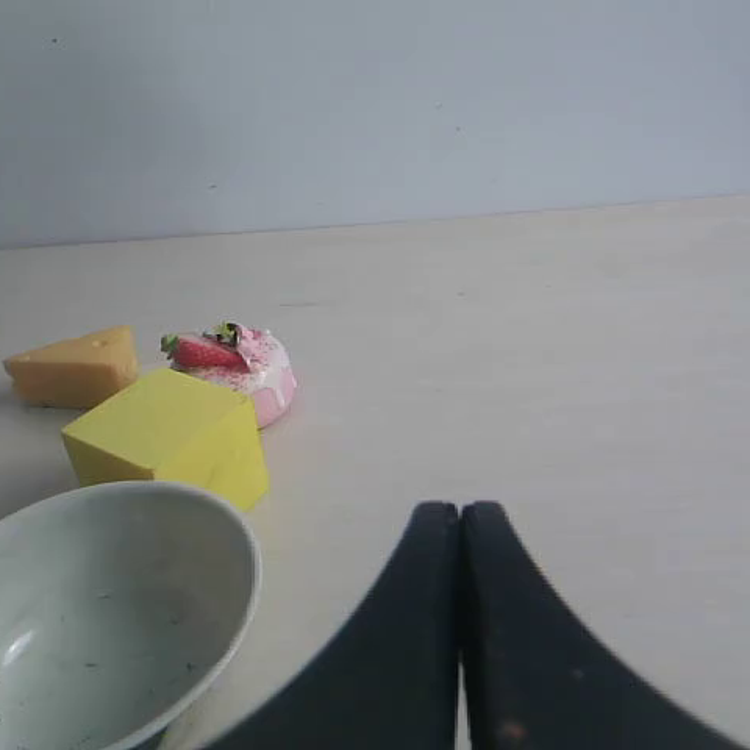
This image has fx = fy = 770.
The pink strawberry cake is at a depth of 421 mm.
